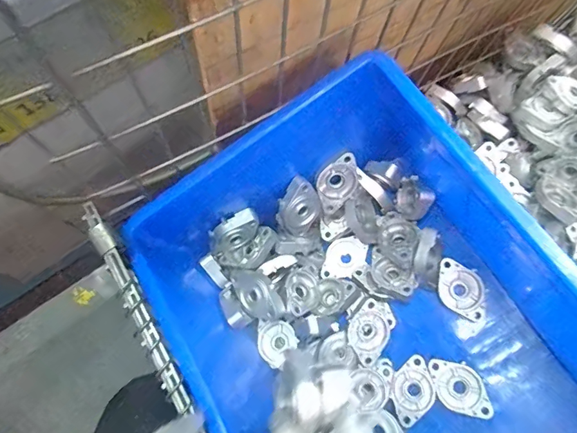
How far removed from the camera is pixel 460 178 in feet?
2.122

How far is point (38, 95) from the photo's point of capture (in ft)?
1.501

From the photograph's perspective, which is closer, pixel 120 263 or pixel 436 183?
pixel 120 263

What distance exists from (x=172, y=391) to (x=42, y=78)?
13.65 inches

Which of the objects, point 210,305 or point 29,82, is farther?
point 210,305

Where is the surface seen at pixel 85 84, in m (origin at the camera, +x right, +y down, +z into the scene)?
(-0.222, -0.145, 0.480)

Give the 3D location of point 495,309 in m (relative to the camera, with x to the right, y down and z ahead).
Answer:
(0.317, 0.142, 0.671)

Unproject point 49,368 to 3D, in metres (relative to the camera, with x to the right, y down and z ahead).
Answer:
(-0.477, 0.303, 0.876)

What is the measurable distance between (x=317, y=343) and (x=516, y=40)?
65.3 centimetres

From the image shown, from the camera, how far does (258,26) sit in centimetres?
45.5

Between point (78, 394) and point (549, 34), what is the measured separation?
3.685 ft

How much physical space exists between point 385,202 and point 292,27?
13.28 inches

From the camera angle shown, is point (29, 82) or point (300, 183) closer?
point (29, 82)

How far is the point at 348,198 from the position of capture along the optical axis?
68.1 centimetres

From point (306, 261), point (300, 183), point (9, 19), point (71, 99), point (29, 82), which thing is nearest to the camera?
point (9, 19)

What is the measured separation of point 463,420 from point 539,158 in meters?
0.468

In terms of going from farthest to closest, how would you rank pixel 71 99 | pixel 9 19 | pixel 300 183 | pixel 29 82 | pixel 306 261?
1. pixel 306 261
2. pixel 300 183
3. pixel 71 99
4. pixel 29 82
5. pixel 9 19

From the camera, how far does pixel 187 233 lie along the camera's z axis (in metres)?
0.645

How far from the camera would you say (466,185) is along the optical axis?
0.648 meters

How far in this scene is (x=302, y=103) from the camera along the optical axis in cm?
54.6

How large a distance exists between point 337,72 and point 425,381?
456 mm

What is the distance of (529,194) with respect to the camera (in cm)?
76.8

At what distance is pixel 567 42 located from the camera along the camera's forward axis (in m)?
0.768
